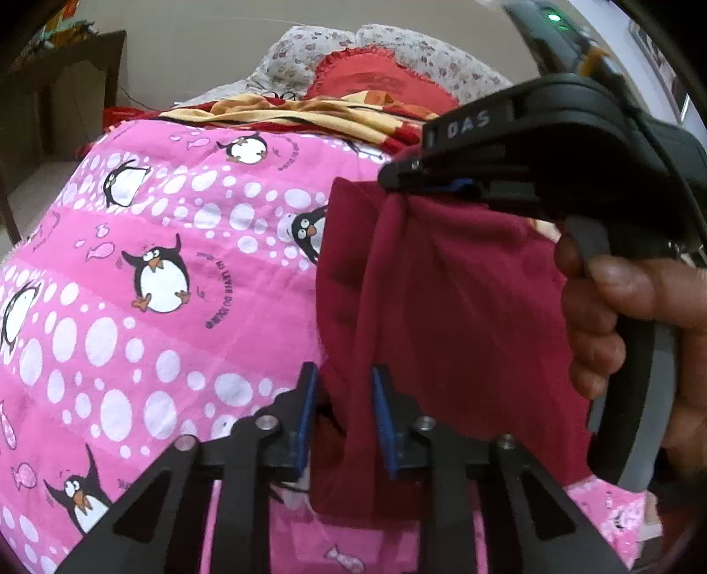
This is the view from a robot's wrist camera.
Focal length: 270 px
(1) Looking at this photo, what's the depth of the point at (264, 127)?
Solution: 0.212 m
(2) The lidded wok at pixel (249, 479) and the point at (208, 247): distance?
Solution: lidded wok not found
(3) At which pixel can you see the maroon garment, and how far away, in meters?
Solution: (442, 309), 0.157 m
